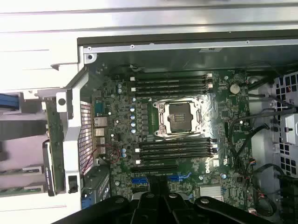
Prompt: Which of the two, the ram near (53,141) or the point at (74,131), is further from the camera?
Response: ram near (53,141)

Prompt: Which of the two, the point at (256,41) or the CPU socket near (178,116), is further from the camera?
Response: CPU socket near (178,116)

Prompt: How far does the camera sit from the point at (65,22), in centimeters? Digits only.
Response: 38.0

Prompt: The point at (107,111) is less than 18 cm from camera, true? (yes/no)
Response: no

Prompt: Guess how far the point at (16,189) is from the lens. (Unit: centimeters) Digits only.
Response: 35.1

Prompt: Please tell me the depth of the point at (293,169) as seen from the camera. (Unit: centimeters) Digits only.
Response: 33.6

